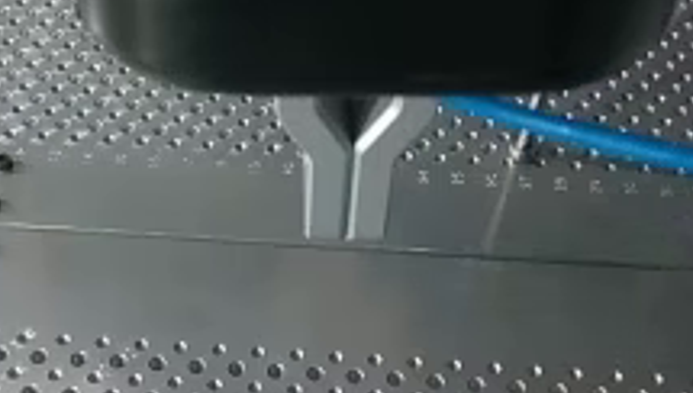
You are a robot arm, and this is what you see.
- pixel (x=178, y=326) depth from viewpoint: 50.5 cm
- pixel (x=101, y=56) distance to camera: 62.8 cm
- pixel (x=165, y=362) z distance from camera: 49.2 cm
